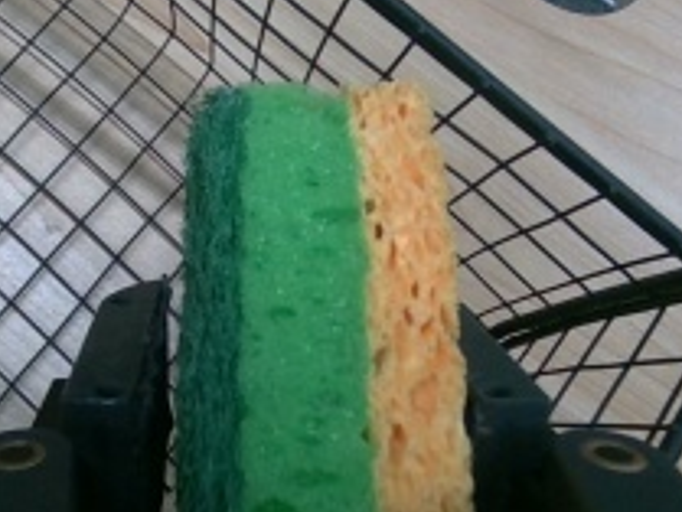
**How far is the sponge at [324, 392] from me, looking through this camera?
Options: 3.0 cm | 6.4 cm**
6.4 cm

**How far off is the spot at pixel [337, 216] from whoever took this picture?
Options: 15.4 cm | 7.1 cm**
7.1 cm

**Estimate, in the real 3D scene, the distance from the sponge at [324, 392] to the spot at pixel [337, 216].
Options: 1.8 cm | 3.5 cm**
1.8 cm

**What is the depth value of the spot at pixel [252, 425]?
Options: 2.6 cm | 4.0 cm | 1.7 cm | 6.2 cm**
6.2 cm

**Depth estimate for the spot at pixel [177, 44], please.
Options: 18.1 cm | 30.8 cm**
18.1 cm

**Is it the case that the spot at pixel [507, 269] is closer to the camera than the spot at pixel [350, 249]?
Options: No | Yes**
No

